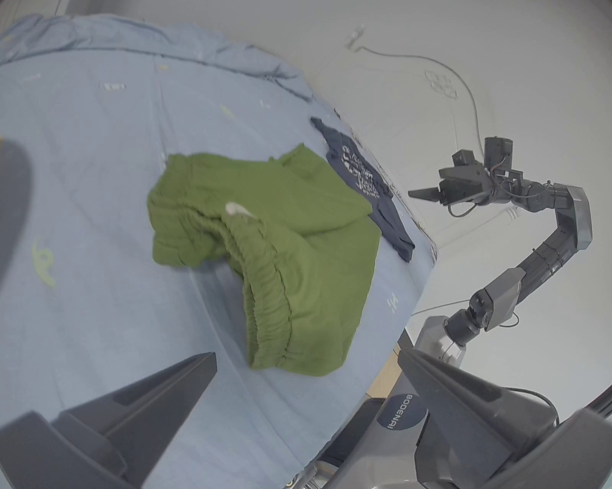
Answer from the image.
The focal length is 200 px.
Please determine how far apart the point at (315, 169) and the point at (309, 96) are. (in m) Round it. About 0.69 m.
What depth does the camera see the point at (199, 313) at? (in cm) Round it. About 16 cm.
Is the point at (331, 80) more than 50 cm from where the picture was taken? Yes.
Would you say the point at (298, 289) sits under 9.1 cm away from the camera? No.
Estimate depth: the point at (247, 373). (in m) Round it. About 0.16 m.
